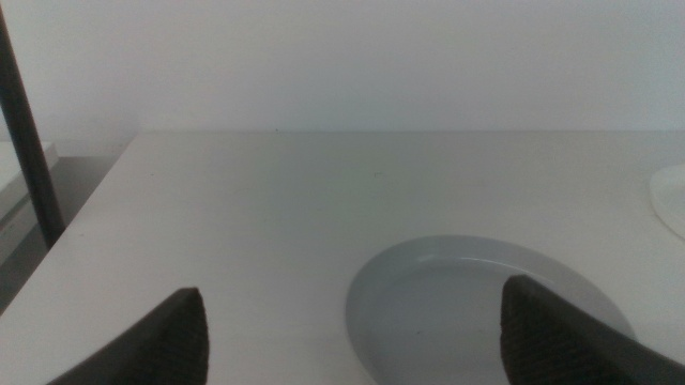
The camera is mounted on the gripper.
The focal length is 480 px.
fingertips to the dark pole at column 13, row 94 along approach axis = 26.4 centimetres.
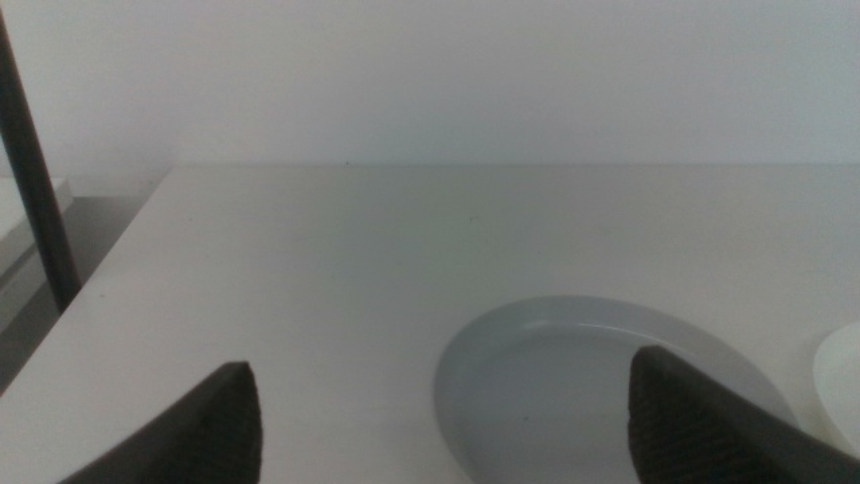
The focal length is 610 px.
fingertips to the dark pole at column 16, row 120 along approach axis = 26.4 centimetres.
